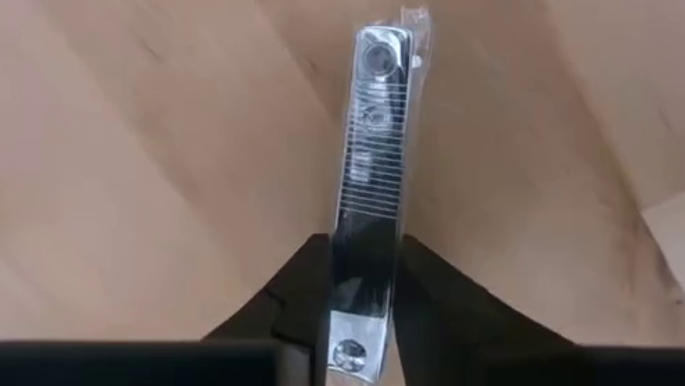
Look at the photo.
**Point [355, 210] is how far from the camera? Tell me briefly.**
96 mm.

**What's the range from the camera to point [606, 264]? Answer in a sentence.**
Its depth is about 104 mm.

**How far away does point [517, 79] sit from the point where this was shot? Tell me briefly.**
Estimated at 93 mm.

**Please tell me the depth of point [531, 245] as seen from the camera. Tell me briefly.**
Close to 105 mm.

**Let me know the depth of point [309, 221]. Tell me briefly.**
About 112 mm.

**How far apart are point [355, 165] and point [612, 167] in real space, point to point? Tell me briefly.**
Somewhere around 54 mm.

